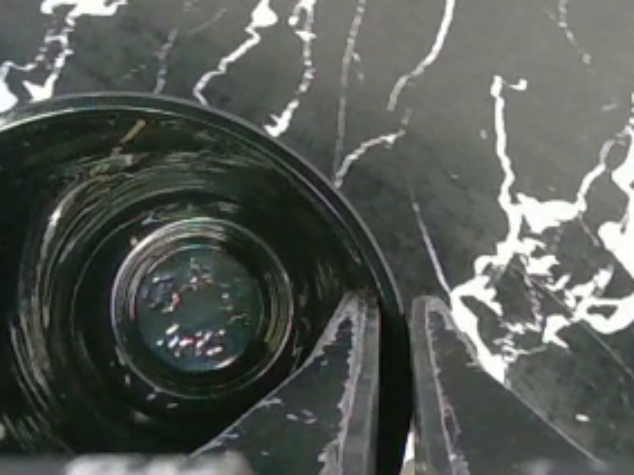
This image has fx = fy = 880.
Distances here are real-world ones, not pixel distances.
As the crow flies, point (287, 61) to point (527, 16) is 82 millimeters.
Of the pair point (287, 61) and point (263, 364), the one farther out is point (287, 61).
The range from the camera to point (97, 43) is 292 millimeters.
